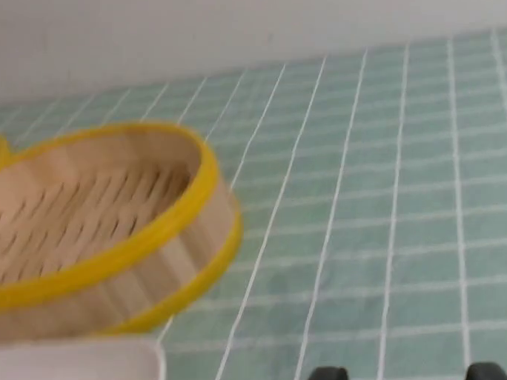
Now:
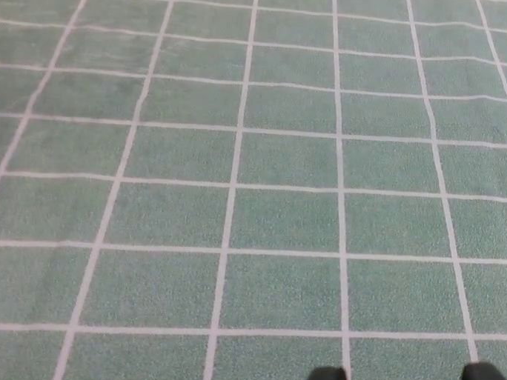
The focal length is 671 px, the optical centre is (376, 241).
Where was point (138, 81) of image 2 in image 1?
[380, 297]
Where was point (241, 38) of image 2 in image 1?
[452, 242]
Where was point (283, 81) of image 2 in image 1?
[493, 276]
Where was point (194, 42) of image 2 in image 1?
[416, 253]
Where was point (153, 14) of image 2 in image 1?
[381, 235]
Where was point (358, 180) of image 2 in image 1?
out of view
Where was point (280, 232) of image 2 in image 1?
out of view
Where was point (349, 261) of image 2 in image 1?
out of view
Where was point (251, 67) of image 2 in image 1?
[464, 267]
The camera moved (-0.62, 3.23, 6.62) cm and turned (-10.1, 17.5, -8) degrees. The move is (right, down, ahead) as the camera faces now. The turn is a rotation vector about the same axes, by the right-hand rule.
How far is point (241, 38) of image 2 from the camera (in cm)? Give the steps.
In image 1: (452, 242)
Lens distortion: small
Without the rotation = (452, 242) rotated by (10.1, -17.5, 8) degrees = (252, 117)
Disparity in y = 117 - 38 = 79 px
Pixels from centre = 117 - 241 = -124 px
Depth = (focal length * move down - pixels from centre * move ahead) / disparity = (671 * 3.23 - (-124) * 6.62) / 79 = (2167.33 - (-820.88)) / 79 = 2988.21 / 79 = 37.8 cm
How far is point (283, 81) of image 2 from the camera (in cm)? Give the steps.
In image 1: (493, 276)
Lens distortion: small
Without the rotation = (493, 276) rotated by (10.1, -17.5, 8) degrees = (289, 158)
Disparity in y = 158 - 81 = 77 px
Pixels from centre = 158 - 241 = -83 px
Depth = (focal length * move down - pixels from centre * move ahead) / disparity = (671 * 3.23 - (-83) * 6.62) / 77 = (2167.33 - (-549.46)) / 77 = 2716.79 / 77 = 35.3 cm
